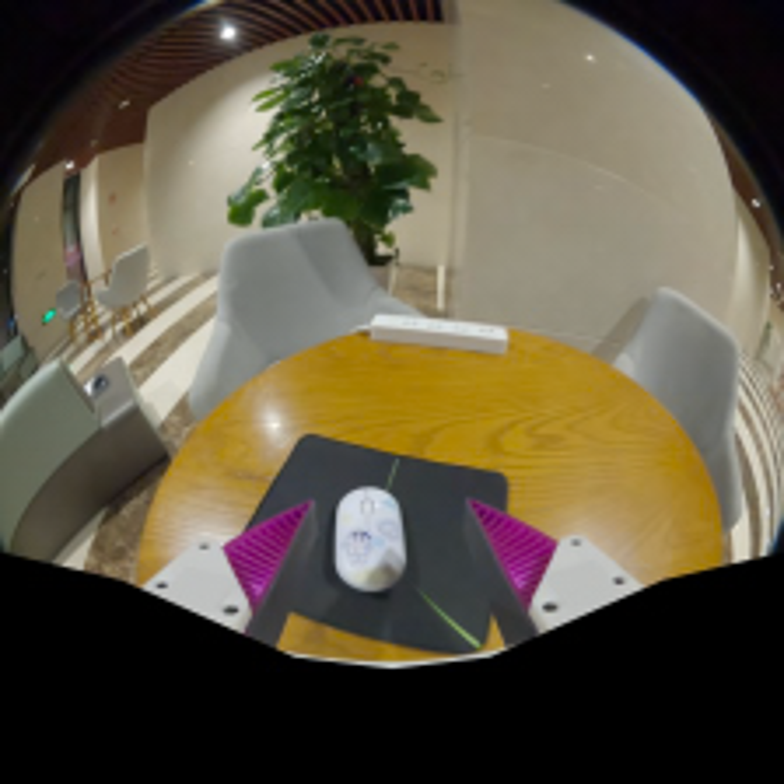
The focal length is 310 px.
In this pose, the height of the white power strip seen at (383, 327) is 3 centimetres.
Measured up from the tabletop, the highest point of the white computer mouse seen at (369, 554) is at 3 centimetres.
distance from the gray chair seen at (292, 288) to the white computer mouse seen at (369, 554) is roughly 97 centimetres
